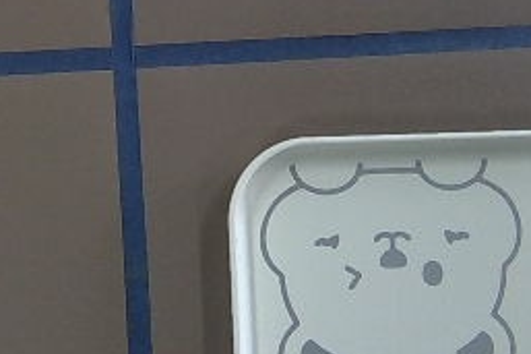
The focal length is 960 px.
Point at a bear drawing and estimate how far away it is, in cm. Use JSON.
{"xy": [389, 259], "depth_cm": 41.1}
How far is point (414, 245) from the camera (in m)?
0.413
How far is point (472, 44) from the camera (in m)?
0.422
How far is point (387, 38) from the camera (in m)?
0.420
